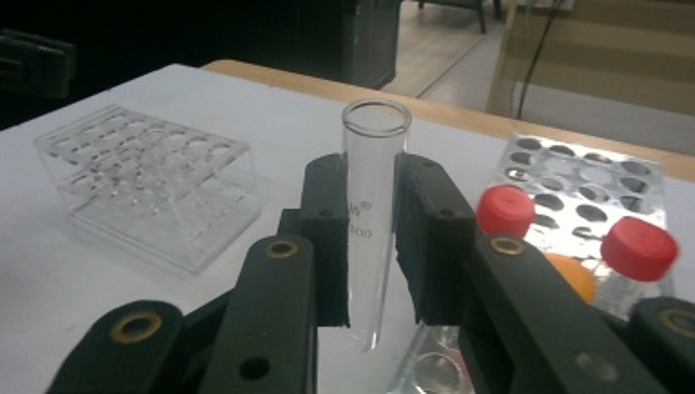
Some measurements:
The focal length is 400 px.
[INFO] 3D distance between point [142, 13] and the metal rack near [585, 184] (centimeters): 111.1
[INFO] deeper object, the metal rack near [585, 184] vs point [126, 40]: point [126, 40]
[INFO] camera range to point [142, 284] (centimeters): 28.7
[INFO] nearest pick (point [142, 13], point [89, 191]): point [89, 191]
